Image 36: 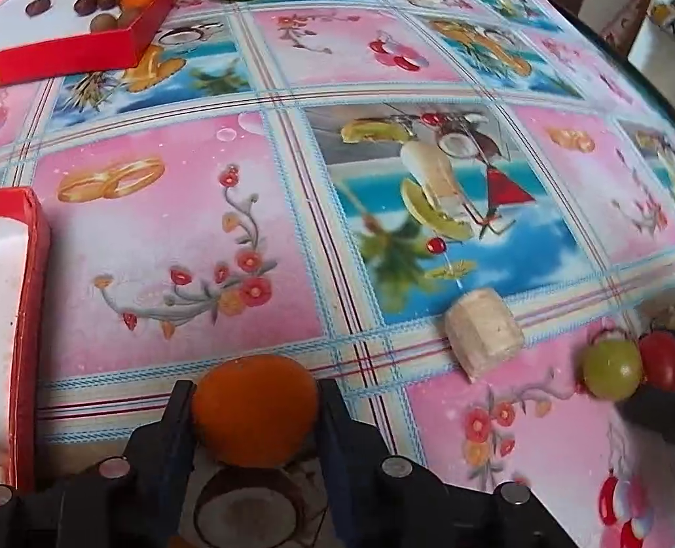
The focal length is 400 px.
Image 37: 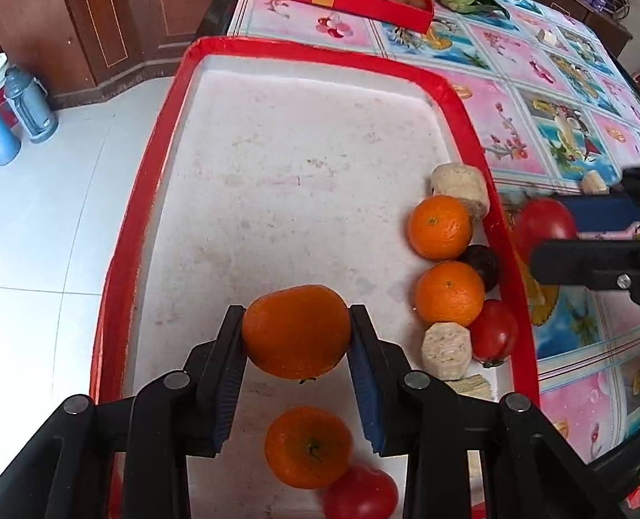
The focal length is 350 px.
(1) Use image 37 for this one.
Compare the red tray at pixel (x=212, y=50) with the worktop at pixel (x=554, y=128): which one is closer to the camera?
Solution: The red tray.
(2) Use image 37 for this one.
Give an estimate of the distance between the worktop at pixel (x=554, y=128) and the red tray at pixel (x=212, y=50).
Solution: 13.4 in.
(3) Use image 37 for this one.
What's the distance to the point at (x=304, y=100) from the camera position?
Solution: 9.1 in.
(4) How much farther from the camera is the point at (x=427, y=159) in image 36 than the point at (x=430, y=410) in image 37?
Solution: 5.0 in.
